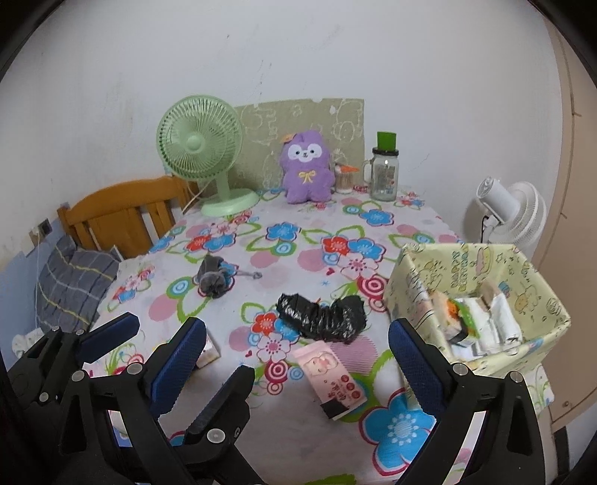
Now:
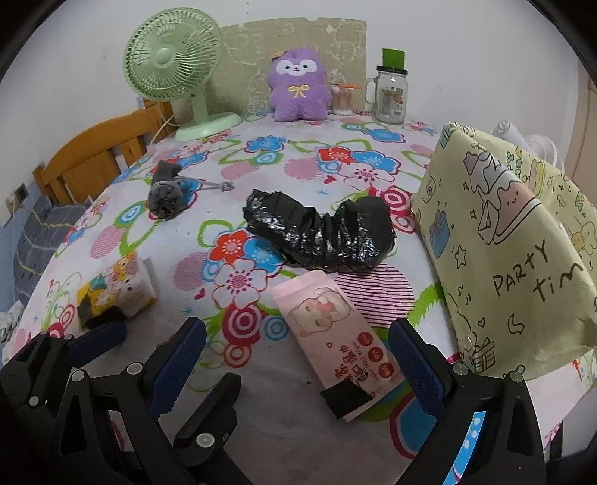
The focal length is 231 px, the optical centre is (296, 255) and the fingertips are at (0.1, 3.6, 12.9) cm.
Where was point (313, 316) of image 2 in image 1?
[317, 366]
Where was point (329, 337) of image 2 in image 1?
[325, 377]
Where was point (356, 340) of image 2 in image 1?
[340, 379]
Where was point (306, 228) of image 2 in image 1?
[313, 317]
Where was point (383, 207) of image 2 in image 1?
[359, 303]
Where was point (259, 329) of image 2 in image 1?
[286, 374]
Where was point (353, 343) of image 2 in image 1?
[338, 380]
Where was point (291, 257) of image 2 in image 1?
[305, 334]
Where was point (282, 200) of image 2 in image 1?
[299, 301]
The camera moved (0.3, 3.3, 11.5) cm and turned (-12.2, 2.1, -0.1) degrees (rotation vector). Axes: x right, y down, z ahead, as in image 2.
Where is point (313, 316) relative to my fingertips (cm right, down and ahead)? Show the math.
Match in image 1: (317, 366)
Lens distortion: small
Corrected for the turn = (317, 366) rotated by (12.2, -2.1, 0.1) degrees = (307, 310)
Shift in x = 307 - 313 = -6 px, too small to triangulate
Estimated depth ≈ 12.9 cm
Right of the camera = (x - centre x) · depth / focal length = (313 - 296) · 12.9 / 231 = 0.9 cm
Down from the camera = (y - centre y) · depth / focal length = (316 - 255) · 12.9 / 231 = 3.4 cm
Offset = (right, down, depth) - fingertips = (0.9, 3.4, 12.9) - (0.1, 3.6, 12.9) = (0.8, -0.2, 0.0) cm
Between the fingers? yes
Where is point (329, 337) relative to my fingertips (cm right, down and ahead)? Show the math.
Match in image 1: (325, 377)
Lens distortion: too large to triangulate
Estimated depth ≈ 12.0 cm
Right of the camera ≈ 1.8 cm
Down from the camera ≈ 4.5 cm
Offset = (right, down, depth) - fingertips = (1.8, 4.5, 12.0) - (0.1, 3.6, 12.9) = (1.7, 0.9, -0.9) cm
Between the fingers? yes
